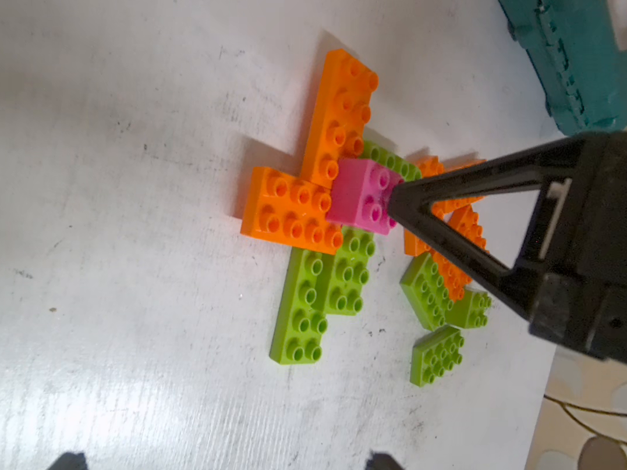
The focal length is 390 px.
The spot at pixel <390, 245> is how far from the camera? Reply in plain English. About 11.9 in.
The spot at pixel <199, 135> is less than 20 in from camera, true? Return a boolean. true
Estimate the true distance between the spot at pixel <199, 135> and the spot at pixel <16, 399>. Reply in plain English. My estimate is 5.0 in.
